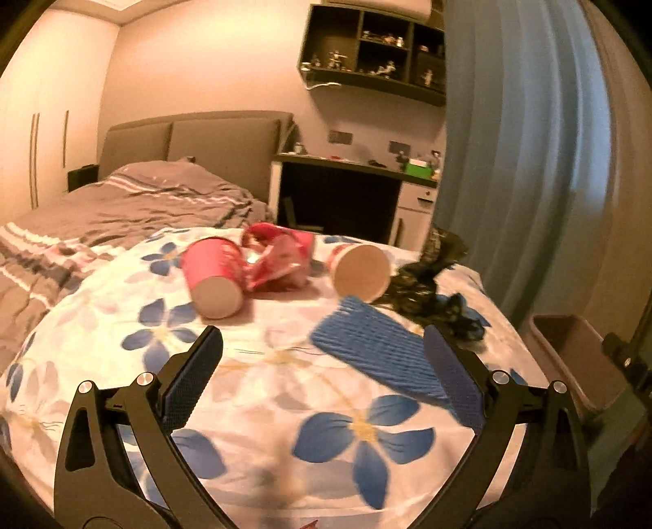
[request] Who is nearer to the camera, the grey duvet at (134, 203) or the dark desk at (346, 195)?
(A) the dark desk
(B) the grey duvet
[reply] (B) the grey duvet
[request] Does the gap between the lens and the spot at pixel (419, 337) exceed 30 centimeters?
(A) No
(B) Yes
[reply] (A) No
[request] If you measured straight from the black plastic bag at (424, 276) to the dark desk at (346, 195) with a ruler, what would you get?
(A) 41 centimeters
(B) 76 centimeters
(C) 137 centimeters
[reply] (C) 137 centimeters
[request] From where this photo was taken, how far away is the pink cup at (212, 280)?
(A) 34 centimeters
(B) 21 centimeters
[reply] (B) 21 centimeters
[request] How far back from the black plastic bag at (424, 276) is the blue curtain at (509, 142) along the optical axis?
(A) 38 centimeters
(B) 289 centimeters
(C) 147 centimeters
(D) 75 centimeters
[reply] (A) 38 centimeters
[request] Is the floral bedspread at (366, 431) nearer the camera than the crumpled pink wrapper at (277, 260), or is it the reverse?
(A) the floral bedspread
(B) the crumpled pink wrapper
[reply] (A) the floral bedspread
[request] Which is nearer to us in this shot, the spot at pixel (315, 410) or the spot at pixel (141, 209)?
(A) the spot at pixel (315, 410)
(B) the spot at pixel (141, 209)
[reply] (A) the spot at pixel (315, 410)
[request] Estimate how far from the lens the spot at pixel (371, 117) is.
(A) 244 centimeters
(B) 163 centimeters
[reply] (B) 163 centimeters
